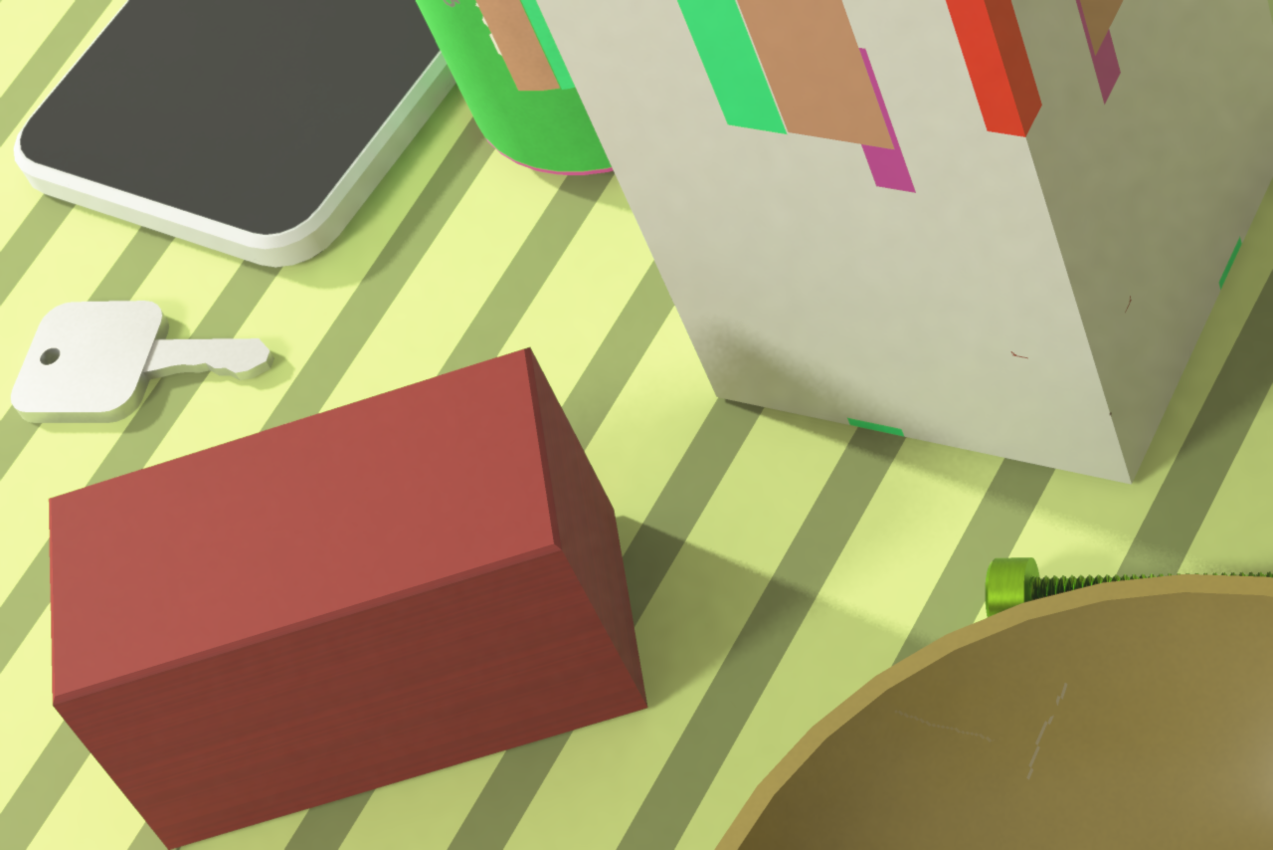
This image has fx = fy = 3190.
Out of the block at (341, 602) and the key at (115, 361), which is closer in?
block
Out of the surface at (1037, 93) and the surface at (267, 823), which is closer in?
surface at (1037, 93)
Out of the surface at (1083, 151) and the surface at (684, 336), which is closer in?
surface at (1083, 151)
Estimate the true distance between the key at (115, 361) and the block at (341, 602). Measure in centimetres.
12.1
